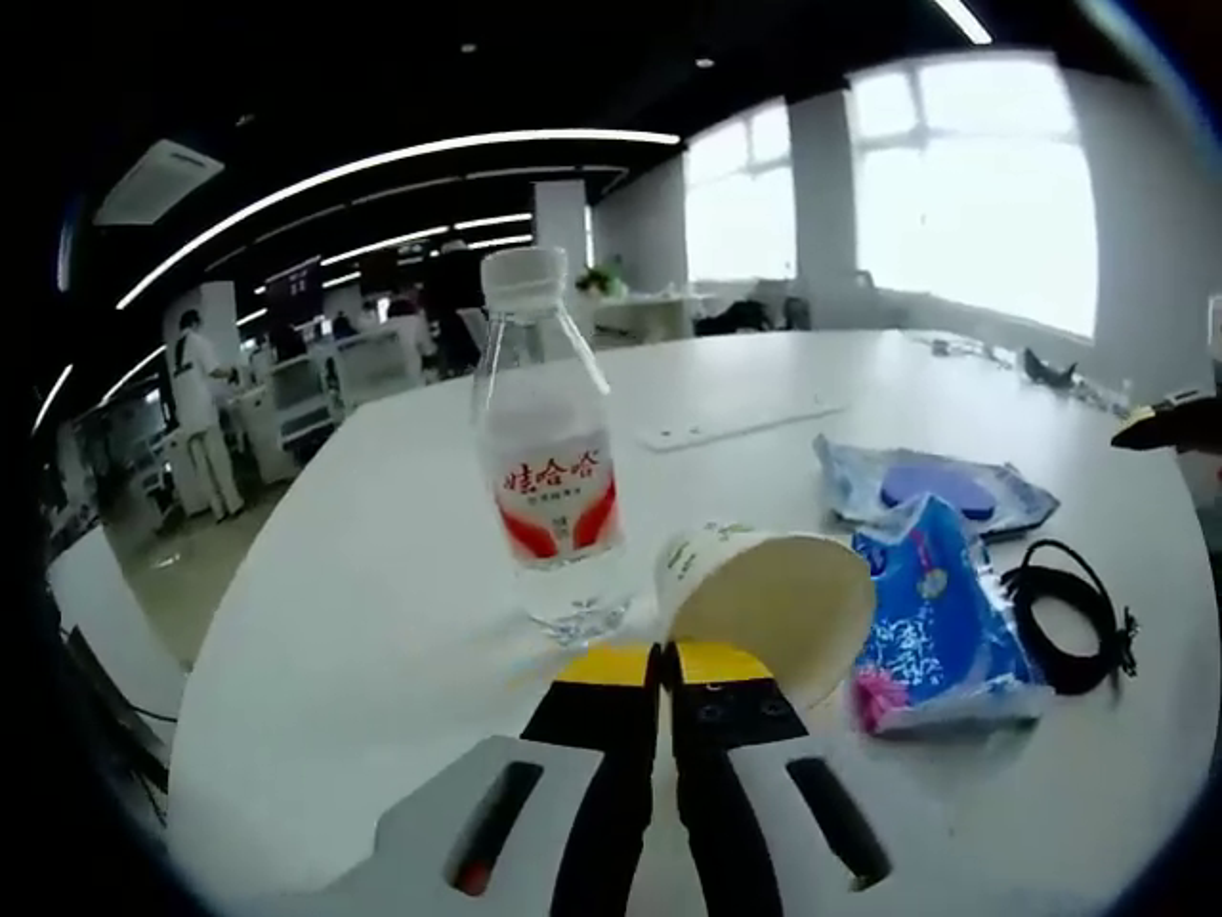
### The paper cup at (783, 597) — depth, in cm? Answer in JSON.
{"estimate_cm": 11.5}

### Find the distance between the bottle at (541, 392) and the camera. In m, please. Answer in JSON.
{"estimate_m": 0.132}

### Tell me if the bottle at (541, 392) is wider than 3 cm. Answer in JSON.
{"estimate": true}

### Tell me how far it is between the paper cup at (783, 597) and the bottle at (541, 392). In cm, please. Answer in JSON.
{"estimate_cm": 10.2}

